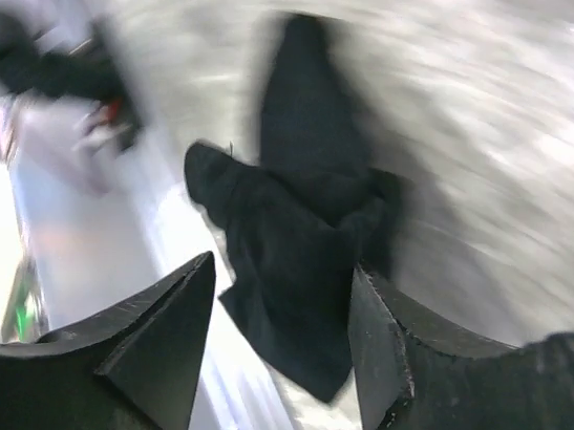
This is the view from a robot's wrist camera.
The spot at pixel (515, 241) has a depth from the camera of 7.9 inches.
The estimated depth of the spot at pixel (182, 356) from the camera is 4.2 inches.
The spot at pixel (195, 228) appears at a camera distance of 15.5 inches.
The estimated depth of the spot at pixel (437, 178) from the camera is 9.0 inches.
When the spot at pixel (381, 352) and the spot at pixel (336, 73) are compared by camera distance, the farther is the spot at pixel (336, 73).
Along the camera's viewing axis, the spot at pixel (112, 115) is 20.1 inches out.
